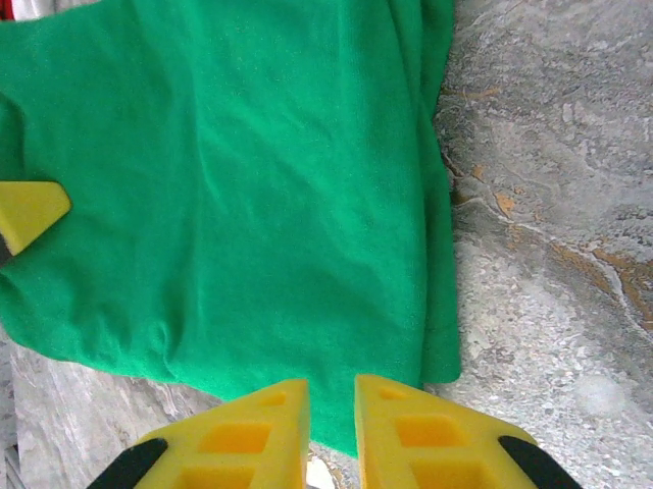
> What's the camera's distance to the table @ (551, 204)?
Maybe 4.5 inches.
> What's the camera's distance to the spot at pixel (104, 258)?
Maybe 7.8 inches.
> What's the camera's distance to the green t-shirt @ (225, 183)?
Maybe 6.6 inches.
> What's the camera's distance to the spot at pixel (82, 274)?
Maybe 7.8 inches.
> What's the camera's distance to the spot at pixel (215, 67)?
Maybe 6.3 inches.
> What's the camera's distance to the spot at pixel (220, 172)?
Maybe 6.6 inches.
